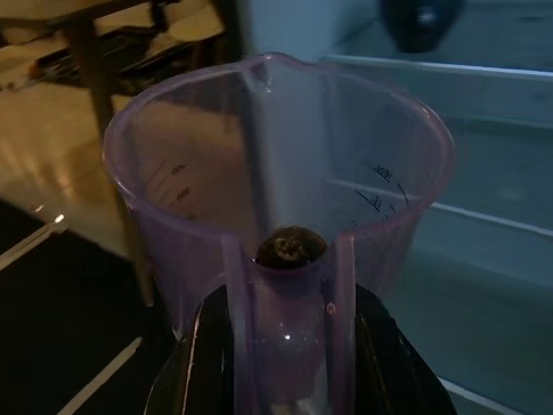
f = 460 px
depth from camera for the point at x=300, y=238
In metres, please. 0.100 metres.
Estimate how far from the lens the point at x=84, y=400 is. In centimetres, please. 90.2 centimetres.
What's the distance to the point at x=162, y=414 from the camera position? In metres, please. 0.067 metres.
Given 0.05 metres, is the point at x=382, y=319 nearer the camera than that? No.
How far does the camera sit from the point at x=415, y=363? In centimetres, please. 7.5 centimetres.
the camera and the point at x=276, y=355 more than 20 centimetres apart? No.
